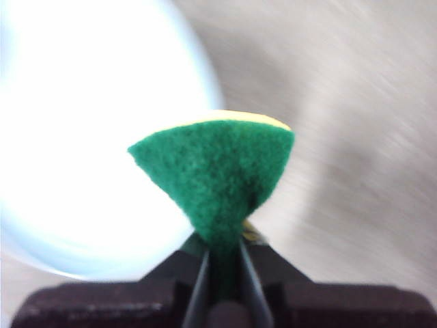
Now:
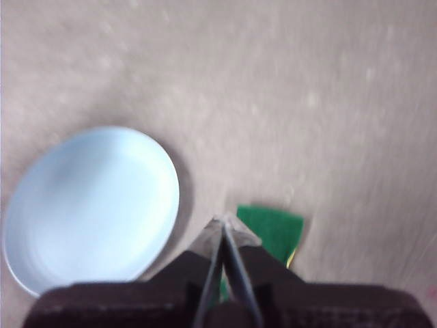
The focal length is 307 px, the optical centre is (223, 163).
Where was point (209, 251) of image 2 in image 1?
on the gripper
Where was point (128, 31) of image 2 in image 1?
out of view
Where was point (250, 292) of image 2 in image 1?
on the gripper
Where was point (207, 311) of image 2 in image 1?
on the gripper
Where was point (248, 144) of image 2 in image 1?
[356, 58]
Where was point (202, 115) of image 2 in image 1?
[291, 13]
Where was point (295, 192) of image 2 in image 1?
[424, 133]
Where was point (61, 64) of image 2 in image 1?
out of view
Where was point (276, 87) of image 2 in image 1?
out of view
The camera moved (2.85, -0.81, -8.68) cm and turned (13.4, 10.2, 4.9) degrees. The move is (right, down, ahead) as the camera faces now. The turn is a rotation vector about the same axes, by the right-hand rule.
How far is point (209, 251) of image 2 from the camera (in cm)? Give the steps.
Same point in image 1: it moves with the camera, so can't triangulate
Depth ≈ 9.7 cm
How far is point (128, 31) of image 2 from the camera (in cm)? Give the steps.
Same point in image 1: out of view, so can't triangulate
Depth ≈ 51.3 cm
